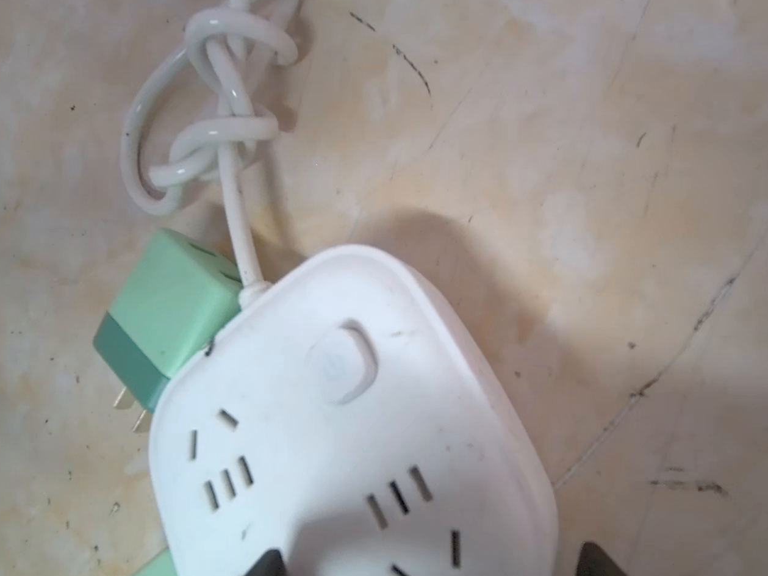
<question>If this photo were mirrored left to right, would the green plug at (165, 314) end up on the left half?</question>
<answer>No.</answer>
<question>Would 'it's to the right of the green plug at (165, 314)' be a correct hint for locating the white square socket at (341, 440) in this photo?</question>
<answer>Yes.</answer>
